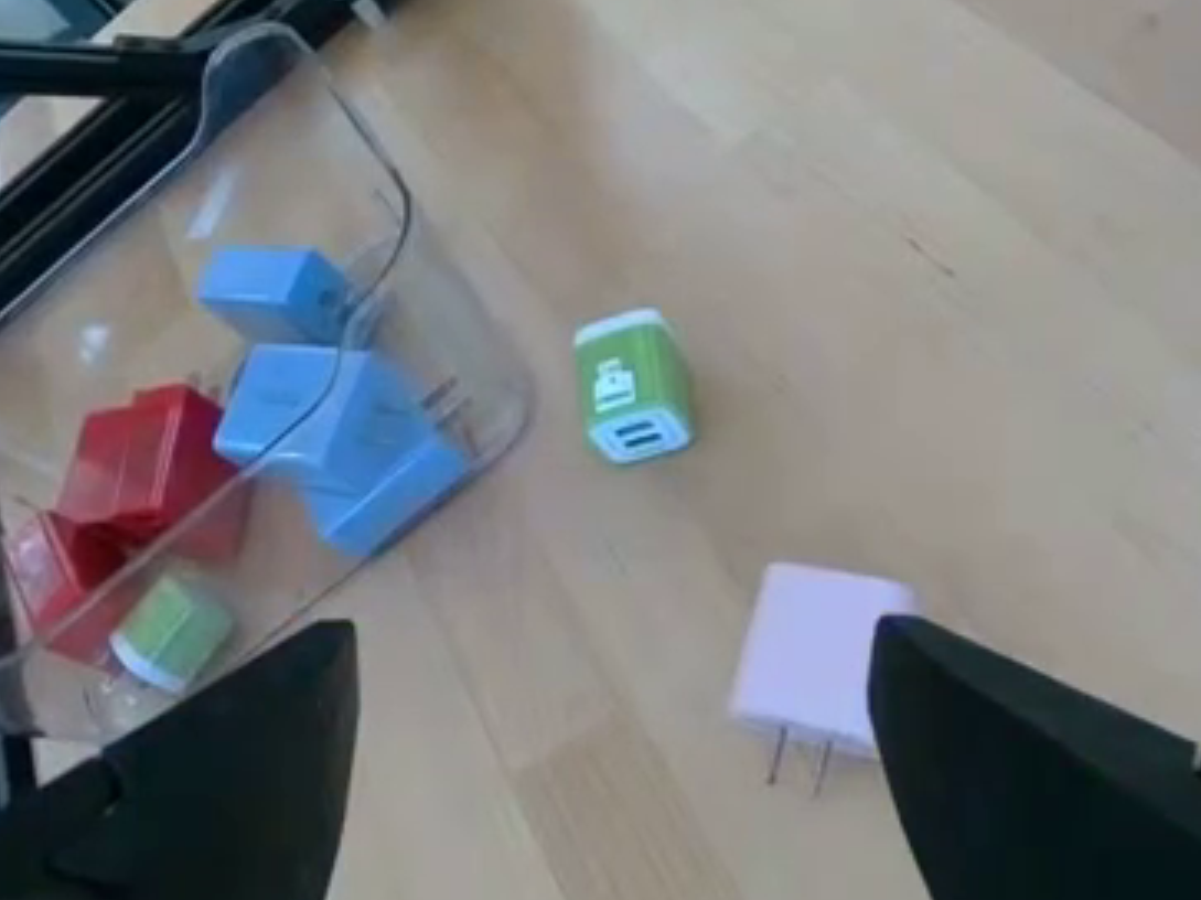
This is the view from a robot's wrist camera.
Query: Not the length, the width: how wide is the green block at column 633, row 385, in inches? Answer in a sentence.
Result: The width across the green block at column 633, row 385 works out to 1.4 in.
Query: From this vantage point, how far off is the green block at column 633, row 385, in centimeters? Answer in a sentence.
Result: The green block at column 633, row 385 is at a depth of 34.8 cm.
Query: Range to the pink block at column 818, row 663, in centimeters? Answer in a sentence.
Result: The pink block at column 818, row 663 lies at roughly 28.8 cm from the camera.
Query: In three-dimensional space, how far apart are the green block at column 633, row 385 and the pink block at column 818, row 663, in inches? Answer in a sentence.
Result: The straight-line distance between the green block at column 633, row 385 and the pink block at column 818, row 663 is 4.3 in.
